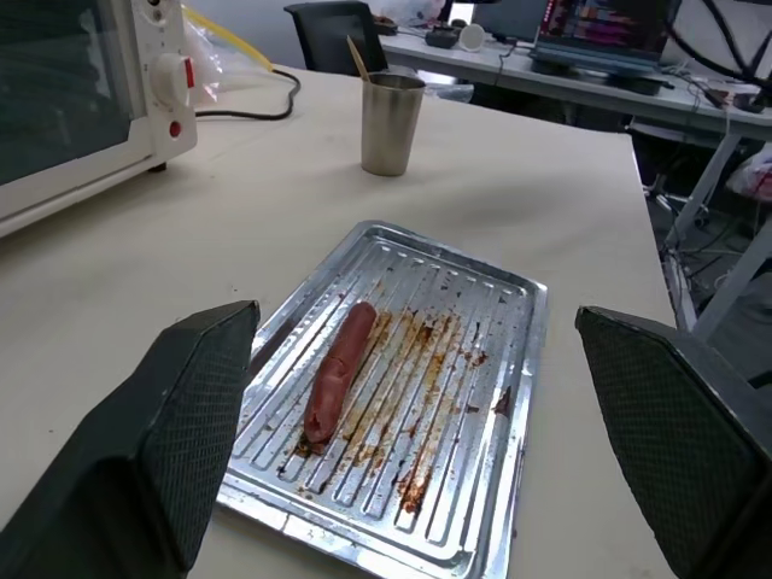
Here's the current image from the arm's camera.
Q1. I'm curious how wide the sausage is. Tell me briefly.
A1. Width-wise, the sausage comes in at 0.018 m.

